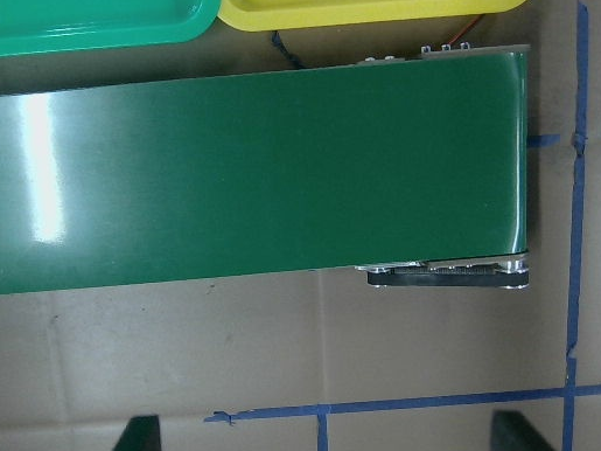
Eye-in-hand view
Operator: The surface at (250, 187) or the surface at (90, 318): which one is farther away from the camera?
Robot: surface at (90, 318)
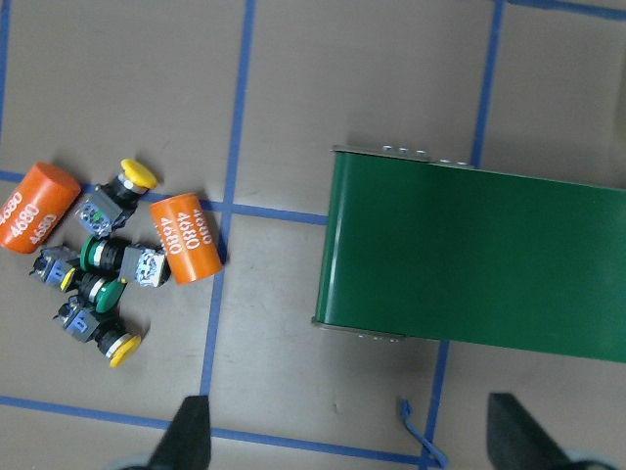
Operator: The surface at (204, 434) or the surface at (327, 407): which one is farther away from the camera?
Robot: surface at (327, 407)
